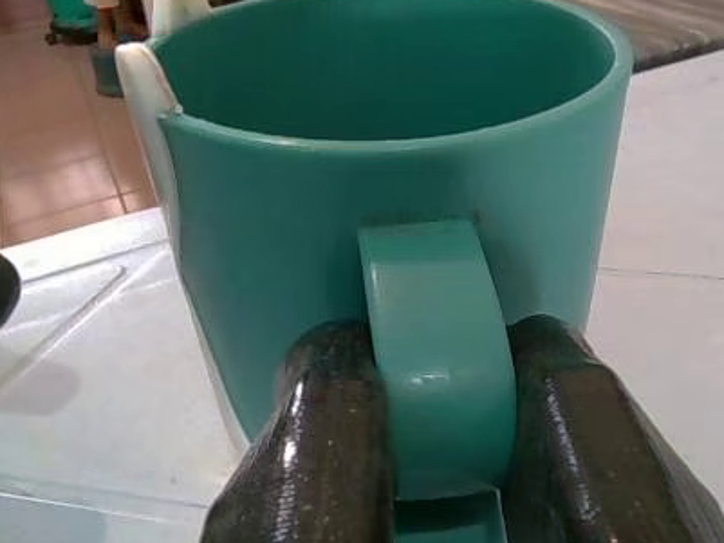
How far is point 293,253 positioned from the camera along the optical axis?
9.8cm

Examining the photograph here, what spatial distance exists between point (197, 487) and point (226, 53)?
9.5 cm

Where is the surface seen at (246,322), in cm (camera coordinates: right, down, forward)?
(-1.8, 0.8, 11.4)

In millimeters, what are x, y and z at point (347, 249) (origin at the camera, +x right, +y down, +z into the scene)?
(-2, -3, 95)

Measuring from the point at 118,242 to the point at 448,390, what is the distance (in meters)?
0.207

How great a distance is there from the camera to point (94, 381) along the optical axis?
0.200 m

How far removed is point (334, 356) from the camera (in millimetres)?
79

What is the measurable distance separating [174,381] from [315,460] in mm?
142

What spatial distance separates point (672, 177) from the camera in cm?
26.8

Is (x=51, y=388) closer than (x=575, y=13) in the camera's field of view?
No

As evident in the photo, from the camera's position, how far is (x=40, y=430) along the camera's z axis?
18.7 centimetres

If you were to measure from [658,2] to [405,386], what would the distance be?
445 mm

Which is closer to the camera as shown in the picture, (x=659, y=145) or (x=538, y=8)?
(x=538, y=8)

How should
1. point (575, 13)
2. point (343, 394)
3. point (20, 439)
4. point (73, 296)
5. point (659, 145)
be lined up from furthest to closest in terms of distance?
point (659, 145) > point (73, 296) > point (20, 439) > point (575, 13) > point (343, 394)

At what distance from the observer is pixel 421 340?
0.255 ft

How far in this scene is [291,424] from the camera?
0.069m

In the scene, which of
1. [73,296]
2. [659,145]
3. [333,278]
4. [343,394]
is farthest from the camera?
[659,145]

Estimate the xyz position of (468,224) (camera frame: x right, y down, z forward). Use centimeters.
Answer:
(1.3, -0.6, 9.0)

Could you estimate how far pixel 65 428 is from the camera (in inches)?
7.36

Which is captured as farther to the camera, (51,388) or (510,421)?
(51,388)

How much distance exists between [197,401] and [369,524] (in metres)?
0.137

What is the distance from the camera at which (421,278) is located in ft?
0.274
